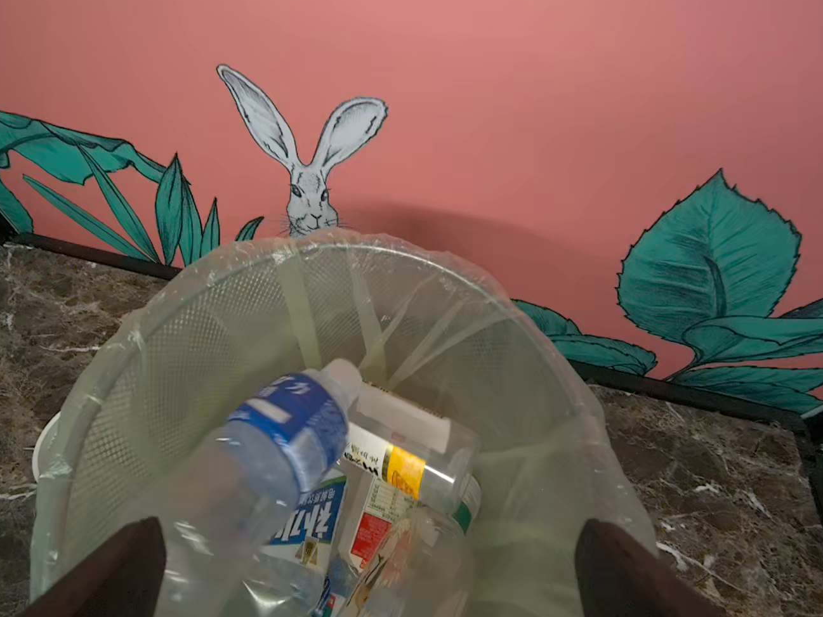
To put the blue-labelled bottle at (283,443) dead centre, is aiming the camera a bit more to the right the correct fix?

no

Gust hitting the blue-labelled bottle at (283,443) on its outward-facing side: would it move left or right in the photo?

right

